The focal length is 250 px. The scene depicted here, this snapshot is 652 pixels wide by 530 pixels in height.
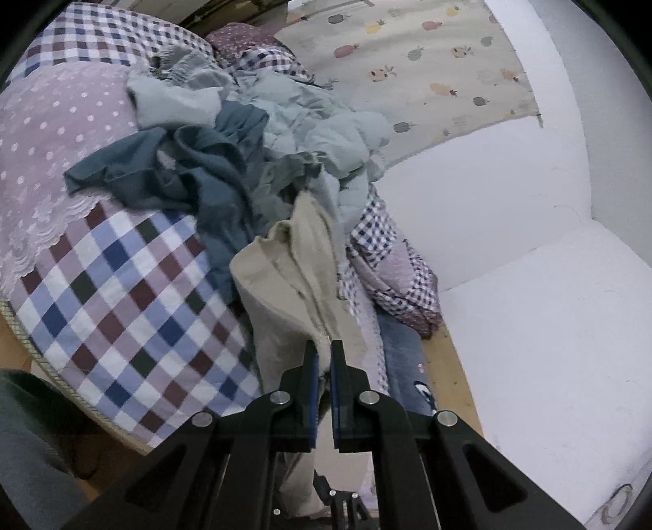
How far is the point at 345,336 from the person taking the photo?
0.729 m

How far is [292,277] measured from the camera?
1.596 feet

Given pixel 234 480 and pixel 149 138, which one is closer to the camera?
pixel 234 480

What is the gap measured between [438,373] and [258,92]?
1582 millimetres

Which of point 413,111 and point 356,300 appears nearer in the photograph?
point 356,300

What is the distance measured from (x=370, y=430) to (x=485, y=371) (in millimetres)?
1516

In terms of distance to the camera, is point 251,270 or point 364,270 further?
point 364,270

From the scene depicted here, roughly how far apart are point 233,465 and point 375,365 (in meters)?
1.005

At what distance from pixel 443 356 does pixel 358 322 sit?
793 mm

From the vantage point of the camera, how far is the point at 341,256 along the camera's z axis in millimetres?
764

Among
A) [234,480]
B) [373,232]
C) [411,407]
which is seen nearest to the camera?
[234,480]

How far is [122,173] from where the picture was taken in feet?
0.596

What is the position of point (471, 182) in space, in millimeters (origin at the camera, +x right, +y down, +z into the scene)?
(956, -562, 1401)

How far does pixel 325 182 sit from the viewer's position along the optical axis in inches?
25.48

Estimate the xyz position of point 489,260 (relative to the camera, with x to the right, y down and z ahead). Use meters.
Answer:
(1.292, -0.055, 1.680)

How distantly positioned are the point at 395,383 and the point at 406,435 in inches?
42.90

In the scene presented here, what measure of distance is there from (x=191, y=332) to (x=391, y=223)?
119.5cm

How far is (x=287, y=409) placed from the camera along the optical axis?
0.078 m

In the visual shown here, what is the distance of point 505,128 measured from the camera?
3.845 ft

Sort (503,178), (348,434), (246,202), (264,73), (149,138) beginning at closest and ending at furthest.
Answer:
(348,434) → (149,138) → (246,202) → (264,73) → (503,178)

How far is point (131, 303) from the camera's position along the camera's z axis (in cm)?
19.0

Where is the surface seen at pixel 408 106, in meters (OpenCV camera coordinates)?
(0.481, -0.935, 1.199)

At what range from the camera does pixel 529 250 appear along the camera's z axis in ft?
5.262
